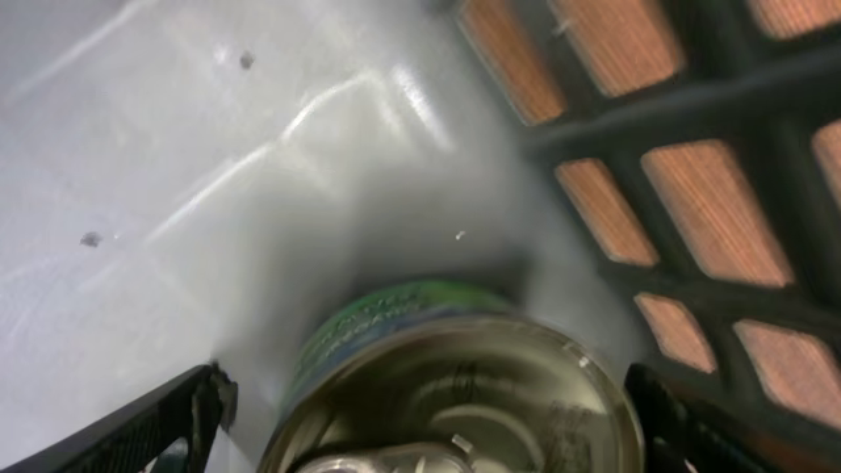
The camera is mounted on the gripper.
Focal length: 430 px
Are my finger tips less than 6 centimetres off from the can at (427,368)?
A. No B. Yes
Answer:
B.
